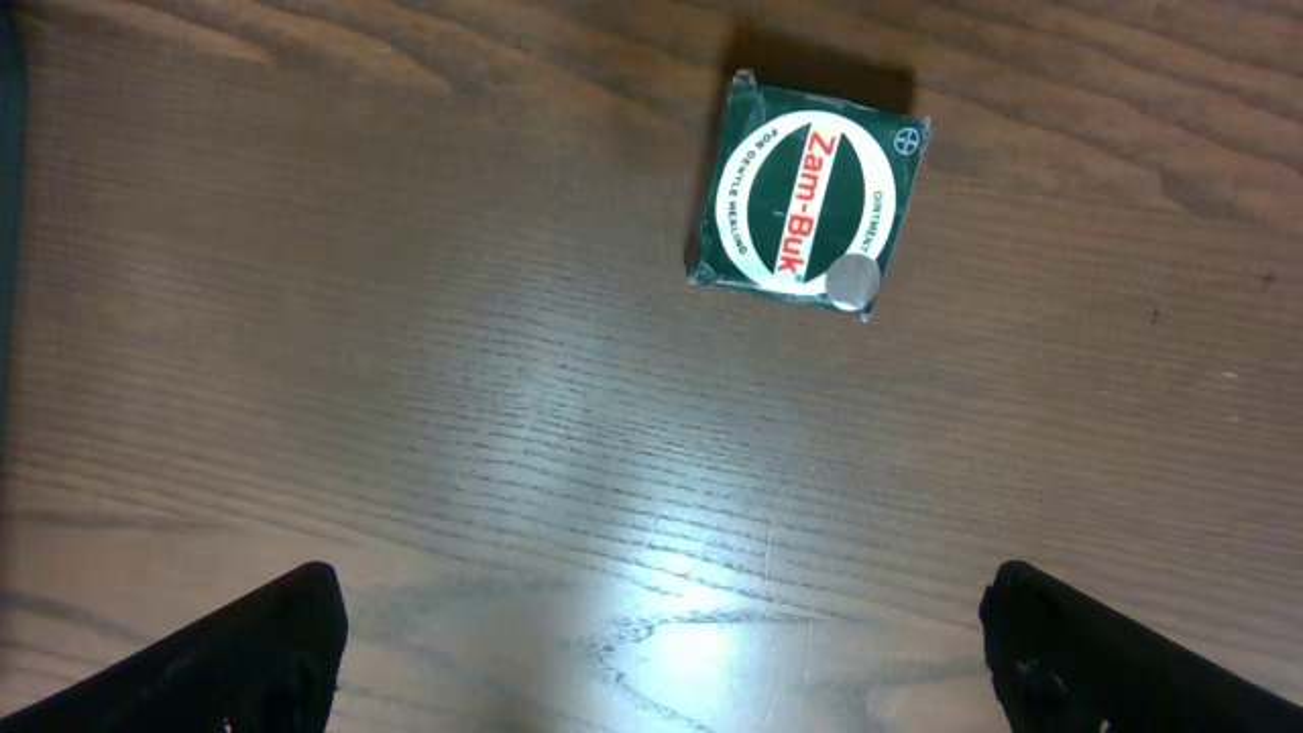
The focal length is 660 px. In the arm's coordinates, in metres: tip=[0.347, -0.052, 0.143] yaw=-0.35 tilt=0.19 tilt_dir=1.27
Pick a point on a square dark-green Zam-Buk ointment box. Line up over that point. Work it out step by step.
Square dark-green Zam-Buk ointment box: pixel (817, 161)
Where the gripper would land: (661, 352)
Error right in the image ≈ 0.046 m
Error up in the image ≈ 0.067 m
Image right, in the arm's axes = (cos(yaw), sin(yaw)) = (cos(-0.35), sin(-0.35)) = (0.939, -0.343)
Image up, in the arm's axes = (-sin(yaw), cos(yaw)) = (0.343, 0.939)
Move = error right * image right + error up * image up = 0.046 * (0.939, -0.343) + 0.067 * (0.343, 0.939) = (0.066, 0.047) m
Target = tip + move = (0.347, -0.052) + (0.066, 0.047) = (0.413, -0.005) m
Distance to move = sqrt(0.066^2 + 0.047^2) = 0.081 m
Lined up to begin with (within 0.02 m)? 0.081 >= 0.02, so no
